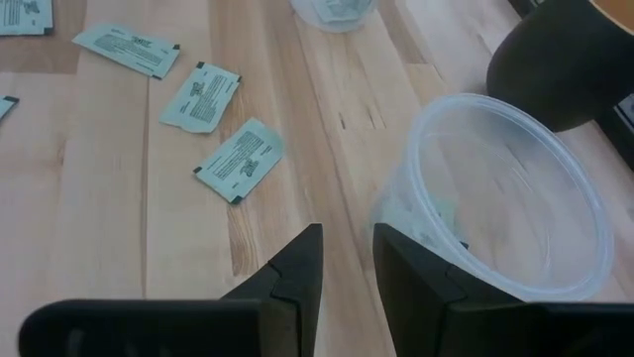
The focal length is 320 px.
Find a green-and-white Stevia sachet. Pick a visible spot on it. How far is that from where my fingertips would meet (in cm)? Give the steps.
Where the fingertips would meet: at (349, 236), depth ~ 10.9 cm
Green-and-white Stevia sachet: at (144, 53), depth ~ 23.3 cm
Ahead = object depth - fingertip depth = 23.3 - 10.9 = 12.4 cm
Right of the fingertips ~ -13.8 cm
Down from the fingertips ~ -11.2 cm
Distance = sqrt(ahead**2 + right**2 + down**2) = sqrt(12.4**2 + (-13.8)**2 + (-11.2)**2) = 21.7 cm
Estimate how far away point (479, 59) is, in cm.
35.4
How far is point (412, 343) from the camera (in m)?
0.074
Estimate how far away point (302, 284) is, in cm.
6.5
